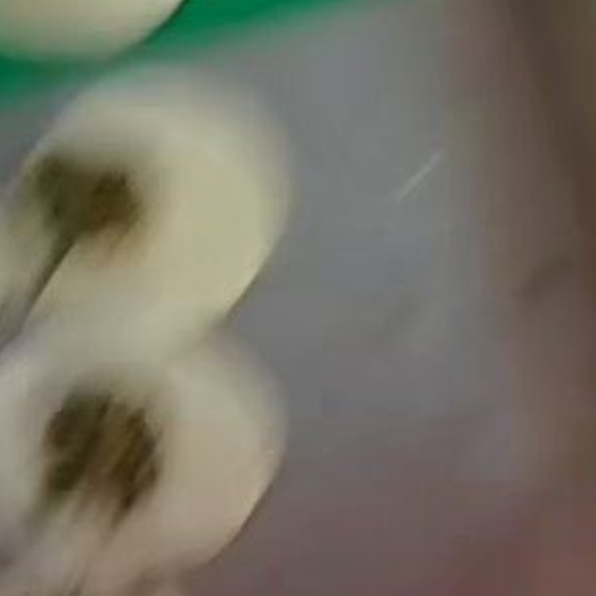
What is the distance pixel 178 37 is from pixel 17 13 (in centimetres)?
5.8

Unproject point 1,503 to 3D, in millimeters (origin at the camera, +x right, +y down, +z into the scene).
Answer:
(-107, 74, 447)

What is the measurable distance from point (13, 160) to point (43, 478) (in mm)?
119

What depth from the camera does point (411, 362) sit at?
0.451 metres

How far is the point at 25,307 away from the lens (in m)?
0.449

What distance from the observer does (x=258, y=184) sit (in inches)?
17.28

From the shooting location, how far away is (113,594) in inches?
17.16

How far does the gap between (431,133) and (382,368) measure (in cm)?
8.9

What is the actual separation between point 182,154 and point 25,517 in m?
0.142

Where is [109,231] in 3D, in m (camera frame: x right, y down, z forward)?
(-0.066, -0.023, 0.432)

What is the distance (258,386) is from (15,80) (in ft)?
0.477

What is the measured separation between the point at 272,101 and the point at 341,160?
0.106ft

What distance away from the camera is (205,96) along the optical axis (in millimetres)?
436

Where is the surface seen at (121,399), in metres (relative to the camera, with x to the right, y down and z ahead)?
(-0.061, 0.035, 0.427)

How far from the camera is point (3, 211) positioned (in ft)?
1.503

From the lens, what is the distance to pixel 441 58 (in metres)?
0.425

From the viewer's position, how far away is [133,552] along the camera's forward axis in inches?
17.26

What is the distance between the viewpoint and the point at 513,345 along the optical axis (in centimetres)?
44.8
